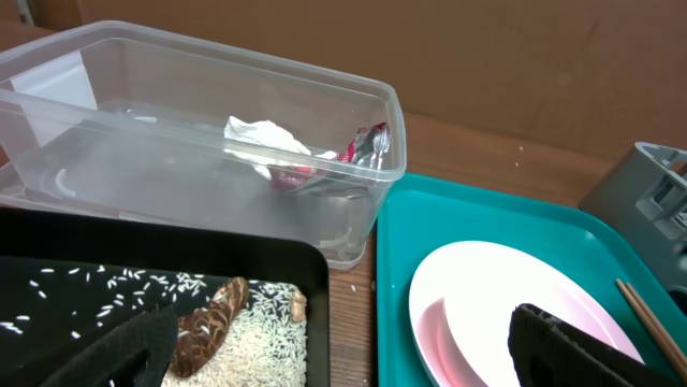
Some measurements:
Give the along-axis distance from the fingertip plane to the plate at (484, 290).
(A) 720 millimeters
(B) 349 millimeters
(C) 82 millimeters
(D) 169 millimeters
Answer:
D
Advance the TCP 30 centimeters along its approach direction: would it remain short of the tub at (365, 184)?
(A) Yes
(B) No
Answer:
B
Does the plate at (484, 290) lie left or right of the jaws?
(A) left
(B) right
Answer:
B
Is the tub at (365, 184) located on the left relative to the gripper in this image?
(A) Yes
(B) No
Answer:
B
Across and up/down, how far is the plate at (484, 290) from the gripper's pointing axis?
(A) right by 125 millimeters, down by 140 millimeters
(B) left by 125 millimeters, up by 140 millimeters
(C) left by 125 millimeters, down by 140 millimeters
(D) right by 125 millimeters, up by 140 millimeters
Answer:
A
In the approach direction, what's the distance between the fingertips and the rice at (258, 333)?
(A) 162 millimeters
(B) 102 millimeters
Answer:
B
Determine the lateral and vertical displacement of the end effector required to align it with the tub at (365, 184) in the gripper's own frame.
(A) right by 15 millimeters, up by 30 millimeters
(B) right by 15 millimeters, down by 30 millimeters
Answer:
B
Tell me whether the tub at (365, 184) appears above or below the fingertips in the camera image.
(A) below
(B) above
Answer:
B
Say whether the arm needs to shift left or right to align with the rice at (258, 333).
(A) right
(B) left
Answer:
B
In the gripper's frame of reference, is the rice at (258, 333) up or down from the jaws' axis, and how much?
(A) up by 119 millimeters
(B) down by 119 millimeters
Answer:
B
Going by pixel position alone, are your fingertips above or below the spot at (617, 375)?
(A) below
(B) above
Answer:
B
